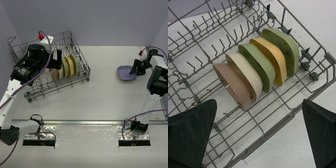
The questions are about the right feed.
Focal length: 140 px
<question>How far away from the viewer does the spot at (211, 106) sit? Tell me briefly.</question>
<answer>The spot at (211, 106) sits 14.1 cm from the camera.</answer>
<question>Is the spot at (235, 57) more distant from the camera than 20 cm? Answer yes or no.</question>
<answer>yes</answer>
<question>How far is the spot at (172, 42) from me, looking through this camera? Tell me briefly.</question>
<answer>The spot at (172, 42) sits 55.9 cm from the camera.</answer>
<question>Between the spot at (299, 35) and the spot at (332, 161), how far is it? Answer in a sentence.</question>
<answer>The vector from the spot at (332, 161) to the spot at (299, 35) has a length of 52.2 cm.</answer>
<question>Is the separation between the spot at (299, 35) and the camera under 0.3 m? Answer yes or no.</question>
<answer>no</answer>
